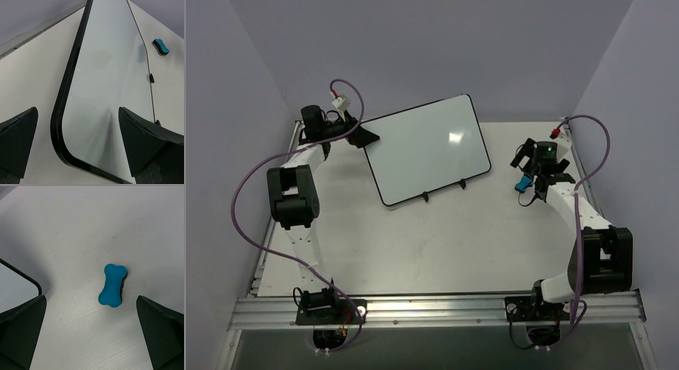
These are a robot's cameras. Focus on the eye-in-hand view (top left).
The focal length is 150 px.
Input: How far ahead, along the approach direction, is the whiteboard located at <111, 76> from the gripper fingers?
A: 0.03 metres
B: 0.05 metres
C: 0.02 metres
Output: B
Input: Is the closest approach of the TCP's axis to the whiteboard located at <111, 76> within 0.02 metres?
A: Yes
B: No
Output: B
